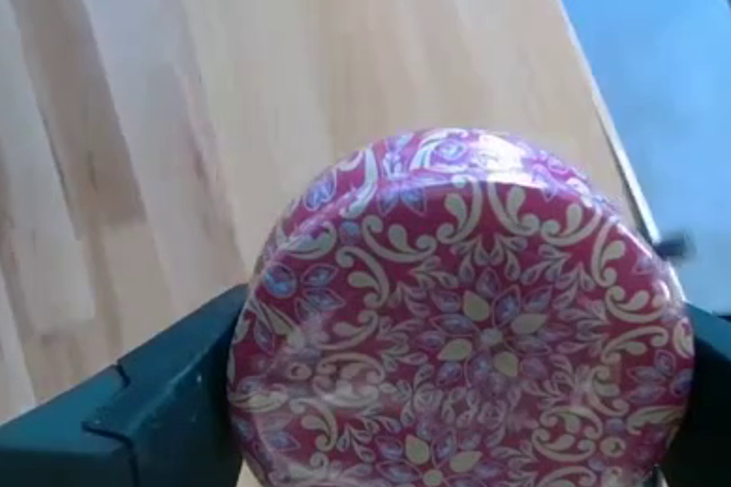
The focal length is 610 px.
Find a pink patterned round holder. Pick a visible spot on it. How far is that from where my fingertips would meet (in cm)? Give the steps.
Where the fingertips would meet: at (453, 305), depth: about 10.9 cm
Pink patterned round holder: at (463, 346), depth: about 7.0 cm
Ahead = object depth - fingertip depth = 7.0 - 10.9 = -3.9 cm
Right of the fingertips: about -0.3 cm
Down from the fingertips: about -0.2 cm
Distance = sqrt(ahead^2 + right^2 + down^2) = sqrt((-3.9)^2 + (-0.3)^2 + (-0.2)^2) = 3.9 cm
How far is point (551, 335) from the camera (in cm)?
7.0
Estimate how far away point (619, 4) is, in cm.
168.2
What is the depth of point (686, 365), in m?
0.078
